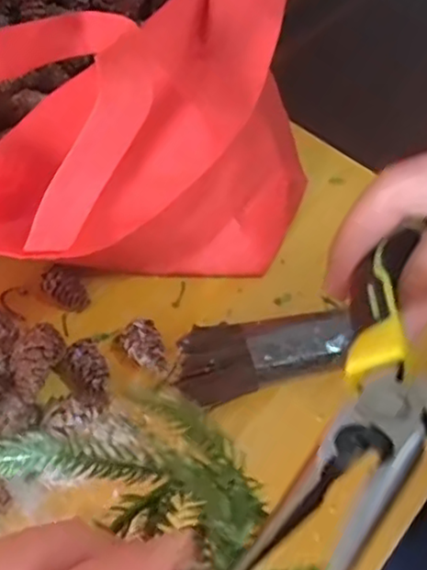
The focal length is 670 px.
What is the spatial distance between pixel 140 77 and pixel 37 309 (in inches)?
8.50

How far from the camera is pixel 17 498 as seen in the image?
1.194 feet

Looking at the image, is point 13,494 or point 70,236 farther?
point 13,494

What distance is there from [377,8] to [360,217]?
0.549m

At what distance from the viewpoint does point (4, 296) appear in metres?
0.425

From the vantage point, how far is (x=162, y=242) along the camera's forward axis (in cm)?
42.0

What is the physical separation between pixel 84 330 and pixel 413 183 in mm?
259

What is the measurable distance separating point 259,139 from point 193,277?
0.334ft

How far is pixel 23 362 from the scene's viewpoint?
0.361 meters

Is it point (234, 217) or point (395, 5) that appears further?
point (395, 5)

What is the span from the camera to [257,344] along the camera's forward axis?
0.402 metres

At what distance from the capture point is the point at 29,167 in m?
0.319

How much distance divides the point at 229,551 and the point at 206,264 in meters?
0.300

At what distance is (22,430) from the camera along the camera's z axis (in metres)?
0.370

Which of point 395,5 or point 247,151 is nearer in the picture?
point 247,151

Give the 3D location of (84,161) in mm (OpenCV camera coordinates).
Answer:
(-54, -51, 270)

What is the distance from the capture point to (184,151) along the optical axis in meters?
0.342

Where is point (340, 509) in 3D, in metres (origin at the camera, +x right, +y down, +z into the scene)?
(0.028, 0.049, 0.161)

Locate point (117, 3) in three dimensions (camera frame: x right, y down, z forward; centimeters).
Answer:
(-7.1, -20.9, 46.8)

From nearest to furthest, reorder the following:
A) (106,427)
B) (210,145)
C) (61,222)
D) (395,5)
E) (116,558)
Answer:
1. (116,558)
2. (61,222)
3. (210,145)
4. (106,427)
5. (395,5)

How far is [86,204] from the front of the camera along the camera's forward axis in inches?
11.55

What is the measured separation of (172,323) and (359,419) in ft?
0.888

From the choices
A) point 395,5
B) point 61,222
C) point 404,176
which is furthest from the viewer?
point 395,5
